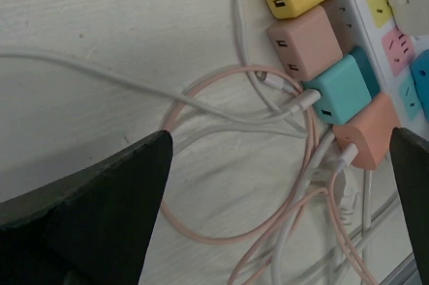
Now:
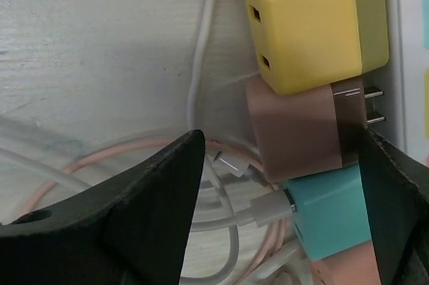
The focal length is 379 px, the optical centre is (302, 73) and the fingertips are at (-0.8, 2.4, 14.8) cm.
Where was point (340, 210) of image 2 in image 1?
[350, 81]
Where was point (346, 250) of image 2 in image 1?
[359, 114]
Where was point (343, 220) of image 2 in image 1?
[352, 90]
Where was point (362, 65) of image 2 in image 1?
out of view
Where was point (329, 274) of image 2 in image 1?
[356, 130]
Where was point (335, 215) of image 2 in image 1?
[347, 88]
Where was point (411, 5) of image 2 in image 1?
out of view
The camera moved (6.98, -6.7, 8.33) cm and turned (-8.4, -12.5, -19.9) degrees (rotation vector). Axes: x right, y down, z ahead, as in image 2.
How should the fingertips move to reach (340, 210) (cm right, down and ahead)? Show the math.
In image 1: (350, 81)
Lens distortion: small
With the camera's turn undone = (350, 81) rotated by (8.4, 12.5, 19.9) degrees = (441, 57)
Parallax in y = 57 - 210 = -153 px
Pixels from centre = 57 - 73 = -16 px
Depth = (focal length * move down - pixels from centre * move ahead) / parallax = (379 * (-6.7) - (-16) * 8.33) / (-153) = (-2539.3 - (-133.28)) / (-153) = -2406.02 / (-153) = 15.7 cm
Right of the camera = (x - centre x) * depth / focal length = (340 - 302) * 15.7 / 379 = 1.6 cm
Down from the camera = (y - centre y) * depth / focal length = (210 - 73) * 15.7 / 379 = 5.7 cm
From the fingertips = (right, down, depth) - fingertips = (1.6, 5.7, 15.7) - (-0.8, 2.4, 14.8) = (2.4, 3.3, 0.9) cm
Would closing now pinch that exact spot? no
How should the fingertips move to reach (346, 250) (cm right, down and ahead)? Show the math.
In image 1: (359, 114)
Lens distortion: small
With the camera's turn undone = (359, 114) rotated by (8.4, 12.5, 19.9) degrees = (436, 92)
Parallax in y = 92 - 250 = -158 px
Pixels from centre = 92 - 73 = 19 px
Depth = (focal length * move down - pixels from centre * move ahead) / parallax = (379 * (-6.7) - 19 * 8.33) / (-158) = (-2539.3 - 158.27) / (-158) = -2697.57 / (-158) = 17.1 cm
Right of the camera = (x - centre x) * depth / focal length = (346 - 302) * 17.1 / 379 = 2.0 cm
Down from the camera = (y - centre y) * depth / focal length = (250 - 73) * 17.1 / 379 = 8.0 cm
From the fingertips = (right, down, depth) - fingertips = (2.0, 8.0, 17.1) - (-0.8, 2.4, 14.8) = (2.8, 5.6, 2.3) cm
Would closing now pinch that exact spot? no
